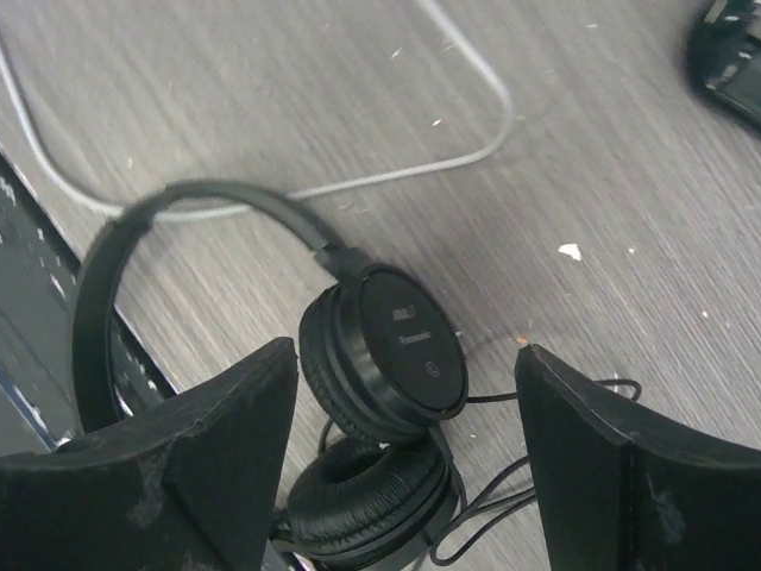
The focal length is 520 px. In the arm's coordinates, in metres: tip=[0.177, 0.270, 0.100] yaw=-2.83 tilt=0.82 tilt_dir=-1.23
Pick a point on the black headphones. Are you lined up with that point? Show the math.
Black headphones: pixel (373, 499)
Spot straight below the gripper: (410, 333)
Offset right in the picture ≈ -0.012 m
Offset up in the picture ≈ -0.057 m
Picture right, in the arm's axes = (cos(yaw), sin(yaw)) = (cos(-2.83), sin(-2.83)) = (-0.952, -0.307)
Picture up, in the arm's axes = (-sin(yaw), cos(yaw)) = (0.307, -0.952)
Move = offset right × picture right + offset up × picture up = -0.012 × (-0.952, -0.307) + (-0.057) × (0.307, -0.952) = (-0.006, 0.058) m
Goal = tip + move = (0.177, 0.270) + (-0.006, 0.058) = (0.171, 0.328) m
Length of the move = √((-0.006)² + 0.058²) = 0.058 m
Lined up (within 0.02 m)? 0.058 ≥ 0.02, so no
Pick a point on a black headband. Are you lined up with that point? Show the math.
Black headband: pixel (100, 274)
Spot straight below the gripper: (410, 333)
Offset right in the picture ≈ -0.145 m
Offset up in the picture ≈ 0.022 m
Picture right, in the arm's axes = (cos(yaw), sin(yaw)) = (cos(-2.83), sin(-2.83)) = (-0.952, -0.307)
Picture up, in the arm's axes = (-sin(yaw), cos(yaw)) = (0.307, -0.952)
Move = offset right × picture right + offset up × picture up = -0.145 × (-0.952, -0.307) + 0.022 × (0.307, -0.952) = (0.145, 0.024) m
Goal = tip + move = (0.177, 0.270) + (0.145, 0.024) = (0.322, 0.294) m
Length of the move = √(0.145² + 0.024²) = 0.147 m
Lined up (within 0.02 m)? 0.147 ≥ 0.02, so no
